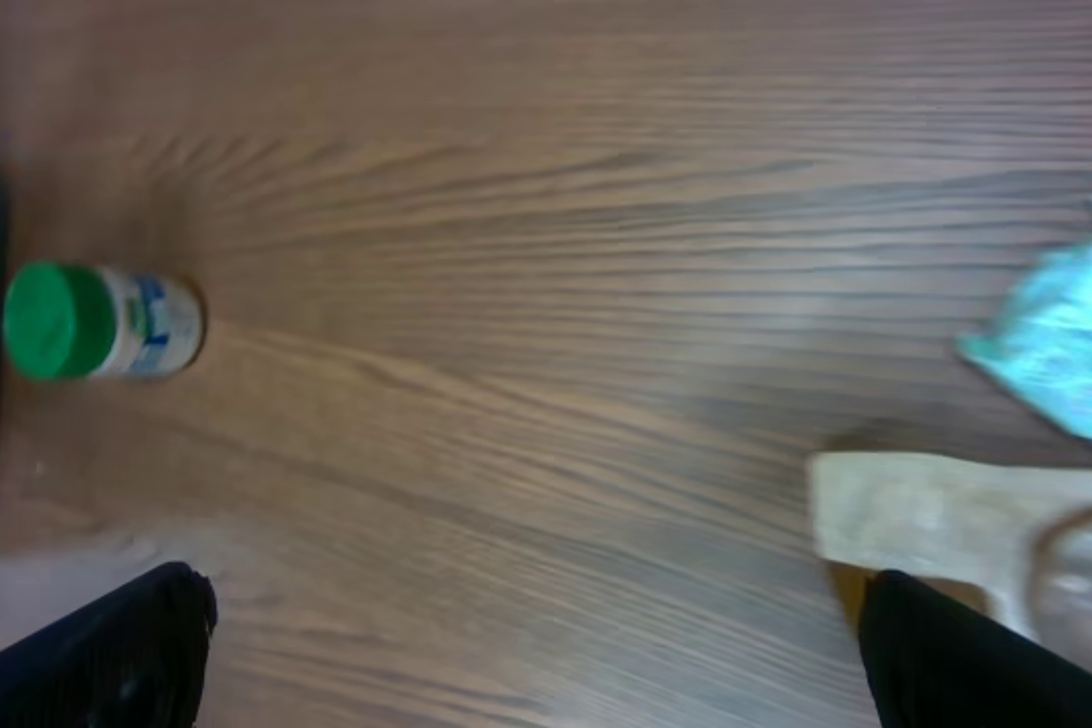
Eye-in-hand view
<question>So to get the teal packet near 1090,342 to the green-lidded jar near 102,322, are we moving it closer to the camera or farther from the camera?</question>
<answer>farther</answer>
<question>If the green-lidded jar near 102,322 were picked up and set down at the teal packet near 1090,342, which way would it have moved across the image: left or right?</question>
<answer>right</answer>
<question>In terms of width, is the green-lidded jar near 102,322 smaller than 3 cm? True or false?</question>
<answer>false</answer>
